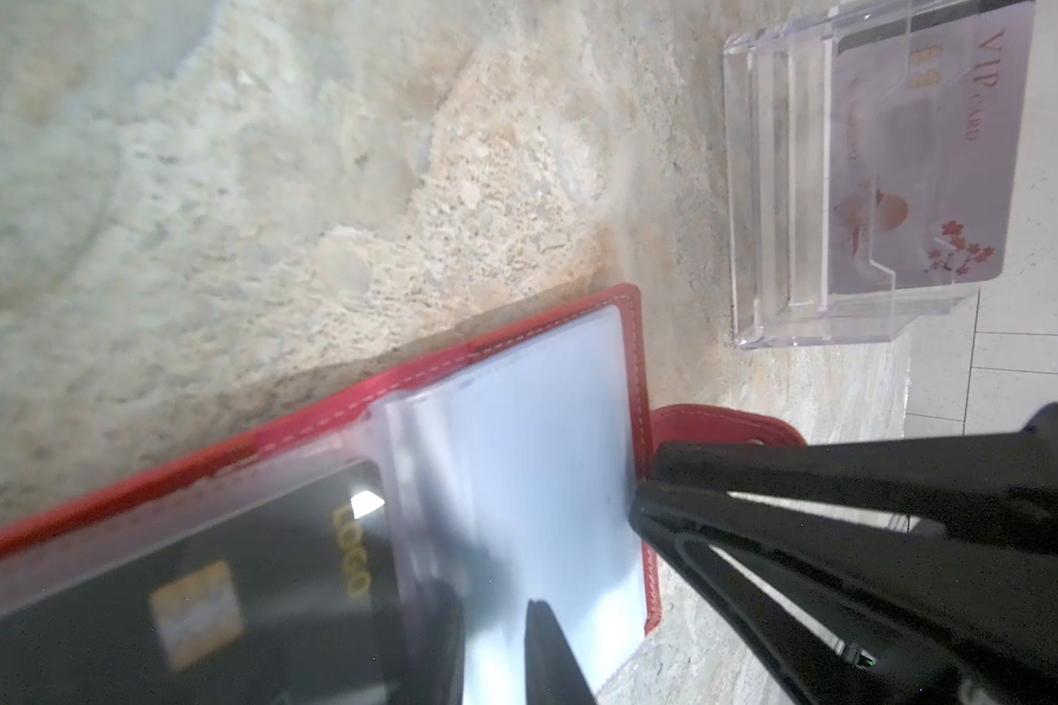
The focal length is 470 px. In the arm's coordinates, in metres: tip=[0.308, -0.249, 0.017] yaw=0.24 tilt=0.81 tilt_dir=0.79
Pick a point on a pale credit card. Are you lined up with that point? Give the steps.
Pale credit card: at (935, 150)
Spot straight below the gripper: (476, 613)
Offset right in the image ≈ 0.177 m
Offset up in the image ≈ 0.113 m
Image right, in the arm's axes = (cos(yaw), sin(yaw)) = (cos(0.24), sin(0.24)) = (0.971, 0.238)
Image up, in the arm's axes = (-sin(yaw), cos(yaw)) = (-0.238, 0.971)
Move = offset right × image right + offset up × image up = 0.177 × (0.971, 0.238) + 0.113 × (-0.238, 0.971) = (0.145, 0.152) m
Target = tip + move = (0.308, -0.249) + (0.145, 0.152) = (0.453, -0.097) m
Distance to move = √(0.145² + 0.152²) = 0.210 m
Lined up (within 0.02 m)? 0.210 ≥ 0.02, so no
